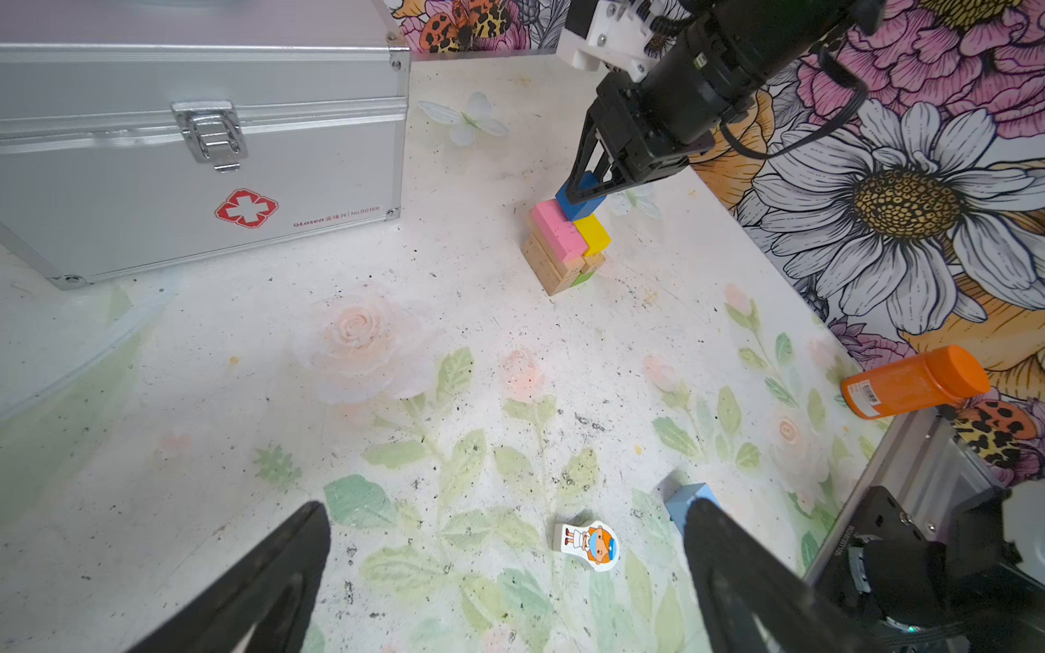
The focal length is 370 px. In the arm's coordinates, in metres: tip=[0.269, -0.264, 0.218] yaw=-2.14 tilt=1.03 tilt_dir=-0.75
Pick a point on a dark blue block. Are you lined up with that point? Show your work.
Dark blue block: pixel (582, 209)
Spot straight below the gripper: (422, 542)
Offset right in the picture ≈ 0.110 m
Offset up in the picture ≈ 0.255 m
Picture right, in the arm's axes = (cos(yaw), sin(yaw)) = (cos(-2.14), sin(-2.14)) = (-0.539, -0.842)
Picture up, in the arm's axes = (-sin(yaw), cos(yaw)) = (0.842, -0.539)
Move = offset right * picture right + offset up * picture up = 0.110 * (-0.539, -0.842) + 0.255 * (0.842, -0.539) = (0.155, -0.230) m
New position = tip + move = (0.269, -0.264) + (0.155, -0.230) = (0.424, -0.494) m
Distance to move = sqrt(0.155^2 + (-0.230)^2) = 0.277 m
Lined up (within 0.02 m)? 0.277 >= 0.02, so no
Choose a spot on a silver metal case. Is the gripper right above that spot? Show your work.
Silver metal case: pixel (204, 125)
Spot straight below the gripper: (422, 542)
Offset right in the picture ≈ -0.161 m
Offset up in the picture ≈ 0.195 m
Picture right, in the arm's axes = (cos(yaw), sin(yaw)) = (cos(-2.14), sin(-2.14)) = (-0.539, -0.842)
Picture up, in the arm's axes = (-sin(yaw), cos(yaw)) = (0.842, -0.539)
Move = offset right * picture right + offset up * picture up = -0.161 * (-0.539, -0.842) + 0.195 * (0.842, -0.539) = (0.251, 0.030) m
New position = tip + move = (0.269, -0.264) + (0.251, 0.030) = (0.520, -0.234) m
Distance to move = sqrt(0.251^2 + 0.030^2) = 0.253 m
Lined up (within 0.02 m)? 0.253 >= 0.02, so no
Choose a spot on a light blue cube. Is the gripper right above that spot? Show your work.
Light blue cube: pixel (676, 506)
Spot straight below the gripper: (422, 542)
Offset right in the picture ≈ 0.213 m
Offset up in the picture ≈ 0.025 m
Picture right, in the arm's axes = (cos(yaw), sin(yaw)) = (cos(-2.14), sin(-2.14)) = (-0.539, -0.842)
Picture up, in the arm's axes = (-sin(yaw), cos(yaw)) = (0.842, -0.539)
Move = offset right * picture right + offset up * picture up = 0.213 * (-0.539, -0.842) + 0.025 * (0.842, -0.539) = (-0.094, -0.193) m
New position = tip + move = (0.269, -0.264) + (-0.094, -0.193) = (0.175, -0.457) m
Distance to move = sqrt((-0.094)^2 + (-0.193)^2) = 0.215 m
Lined up (within 0.02 m)? 0.215 >= 0.02, so no
